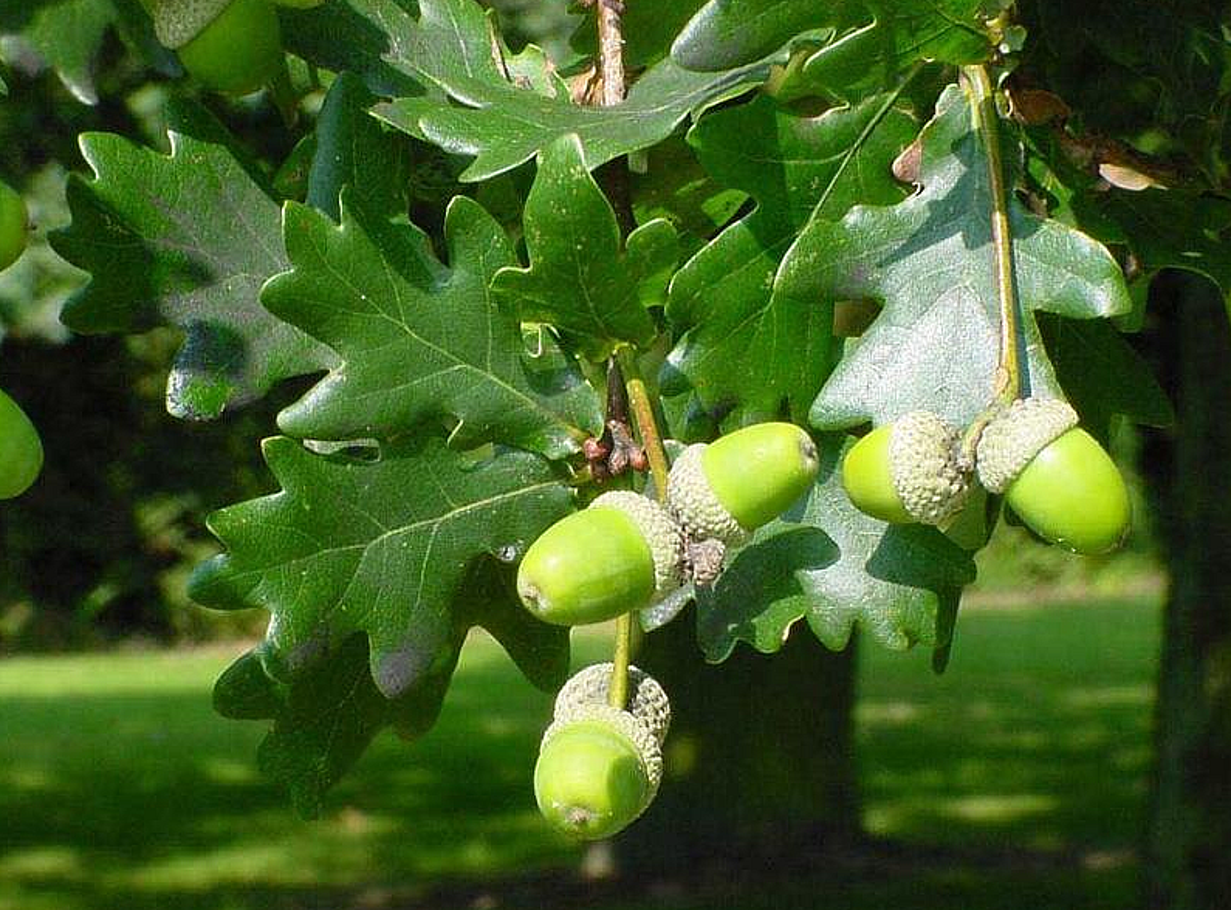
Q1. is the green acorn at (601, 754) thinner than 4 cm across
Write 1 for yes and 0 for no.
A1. 1

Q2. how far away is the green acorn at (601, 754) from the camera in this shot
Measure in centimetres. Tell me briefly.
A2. 39 cm from the camera.

